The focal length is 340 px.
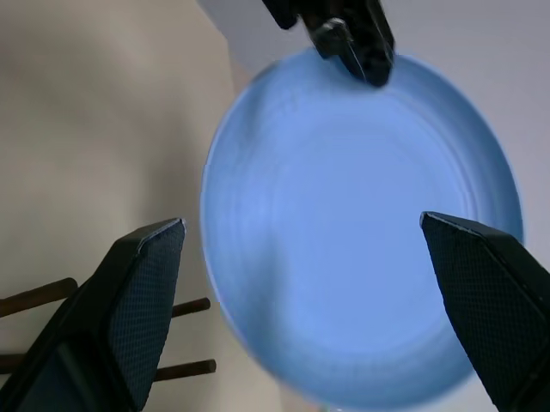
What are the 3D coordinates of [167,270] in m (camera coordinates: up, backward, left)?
(-0.017, -0.086, 0.026)

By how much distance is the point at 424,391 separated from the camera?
16.4 centimetres

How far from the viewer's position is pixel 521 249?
7.1 centimetres

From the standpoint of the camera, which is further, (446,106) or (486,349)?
(446,106)

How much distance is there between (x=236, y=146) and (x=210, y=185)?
0.028 meters

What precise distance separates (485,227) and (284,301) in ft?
0.367

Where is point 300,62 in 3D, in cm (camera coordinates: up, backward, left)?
(8.0, -18.9, -1.7)

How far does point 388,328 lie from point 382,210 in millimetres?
64

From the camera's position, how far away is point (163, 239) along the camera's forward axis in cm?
8.4

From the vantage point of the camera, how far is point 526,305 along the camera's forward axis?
6.2cm

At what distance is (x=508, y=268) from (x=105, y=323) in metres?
0.077

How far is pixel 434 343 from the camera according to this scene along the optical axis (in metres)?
0.179

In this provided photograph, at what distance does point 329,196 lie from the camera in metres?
0.189

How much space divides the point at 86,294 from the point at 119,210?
0.835ft

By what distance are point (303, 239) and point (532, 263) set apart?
0.116 metres

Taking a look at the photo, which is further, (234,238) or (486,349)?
(234,238)

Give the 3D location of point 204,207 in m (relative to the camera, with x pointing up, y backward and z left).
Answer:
(-0.001, -0.159, 0.031)

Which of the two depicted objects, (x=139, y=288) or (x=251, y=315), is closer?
(x=139, y=288)

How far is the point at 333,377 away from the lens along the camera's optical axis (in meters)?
0.167

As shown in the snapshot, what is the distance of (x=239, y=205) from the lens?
17.3 cm

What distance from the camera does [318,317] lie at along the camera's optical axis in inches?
6.99
